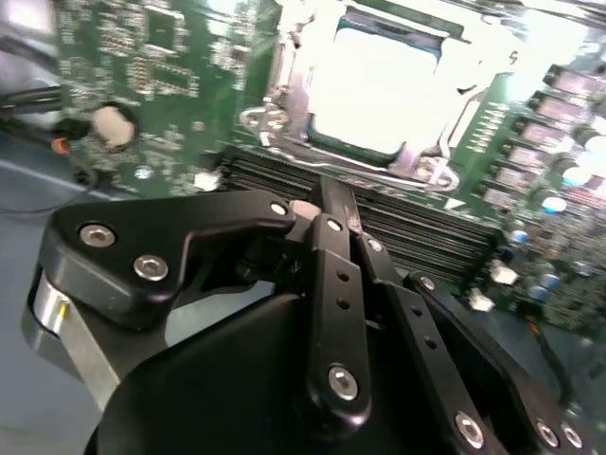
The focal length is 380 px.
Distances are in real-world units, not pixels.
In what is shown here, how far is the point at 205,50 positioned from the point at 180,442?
154 millimetres

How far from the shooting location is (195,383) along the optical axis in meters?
0.06

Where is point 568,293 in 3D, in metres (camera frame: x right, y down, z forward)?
(0.142, 0.037, 0.198)

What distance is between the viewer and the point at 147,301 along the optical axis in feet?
0.23

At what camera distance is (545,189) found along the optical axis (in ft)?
0.55

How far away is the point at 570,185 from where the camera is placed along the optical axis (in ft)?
0.54

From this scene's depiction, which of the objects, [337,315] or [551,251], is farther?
[551,251]

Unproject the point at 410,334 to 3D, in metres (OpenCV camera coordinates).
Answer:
(0.025, 0.025, 0.086)

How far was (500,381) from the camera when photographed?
9.2 centimetres

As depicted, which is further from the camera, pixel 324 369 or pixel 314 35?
pixel 314 35

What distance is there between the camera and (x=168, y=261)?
7.7 cm

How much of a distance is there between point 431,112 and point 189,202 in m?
0.11

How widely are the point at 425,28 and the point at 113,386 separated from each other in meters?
0.15

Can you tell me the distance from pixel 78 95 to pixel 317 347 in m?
0.18

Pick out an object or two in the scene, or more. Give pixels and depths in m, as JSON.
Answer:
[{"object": "green motherboard", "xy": [143, 57], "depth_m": 0.168}, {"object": "metal-framed socket", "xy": [285, 90], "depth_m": 0.159}, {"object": "cpu", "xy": [379, 85], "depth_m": 0.150}]

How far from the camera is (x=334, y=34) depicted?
0.470 feet

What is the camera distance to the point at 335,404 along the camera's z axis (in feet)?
0.20

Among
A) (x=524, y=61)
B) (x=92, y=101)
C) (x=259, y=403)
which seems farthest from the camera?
(x=92, y=101)
